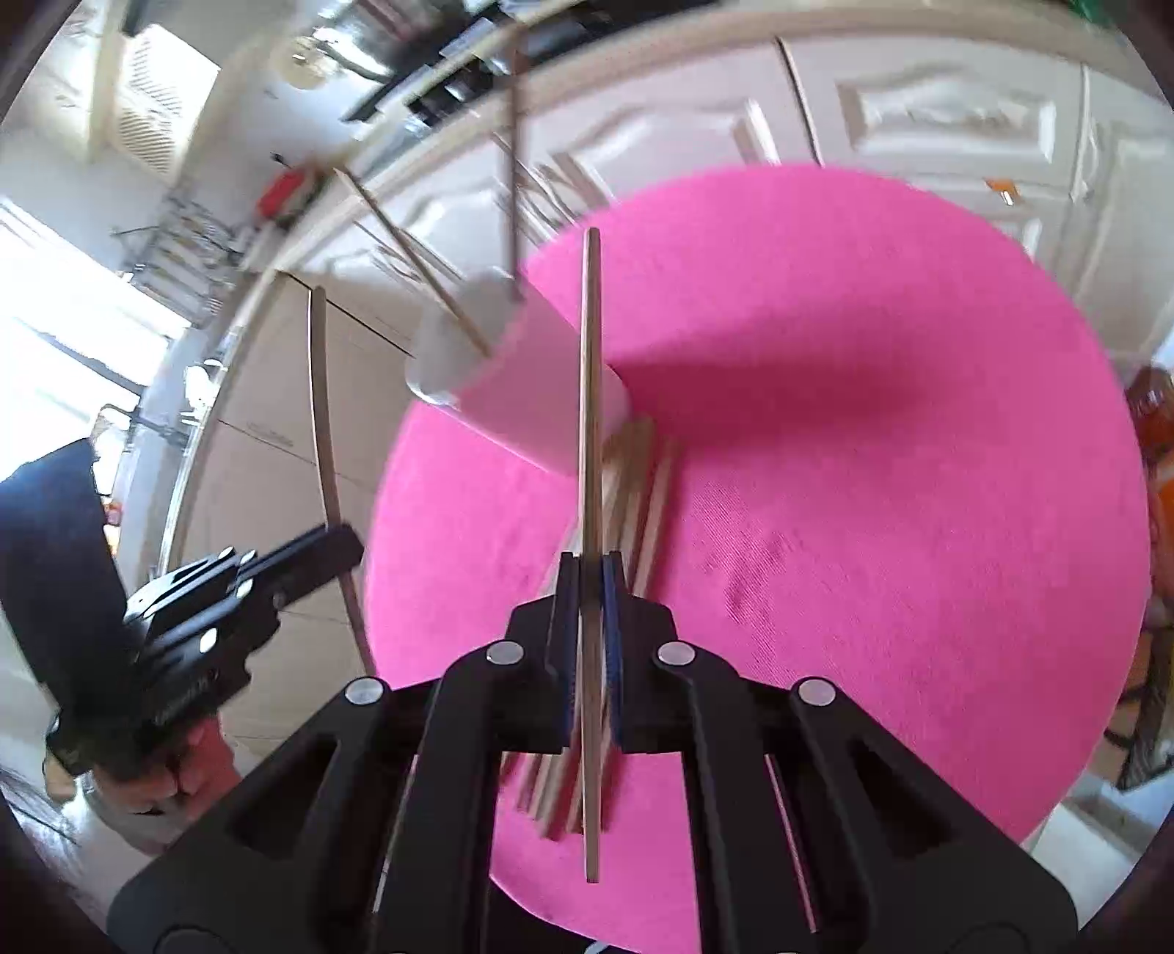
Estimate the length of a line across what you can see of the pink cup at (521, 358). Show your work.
Real span: about 7.0 cm
Edges: (479, 432), (551, 306)
Apparent span = sqrt((551 - 479)^2 + (432 - 306)^2) = 145 px
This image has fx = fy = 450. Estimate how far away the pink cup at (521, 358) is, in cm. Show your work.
Distance = focal length * real span / apparent span = 450 * 7.0 / 145 = 21.7 cm
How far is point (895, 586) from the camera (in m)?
0.17
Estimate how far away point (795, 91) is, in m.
0.34
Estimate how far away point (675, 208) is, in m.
0.33
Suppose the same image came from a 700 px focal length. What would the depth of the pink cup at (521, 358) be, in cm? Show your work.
Distance = focal length * real span / apparent span = 700 * 7.0 / 145 = 33.8 cm
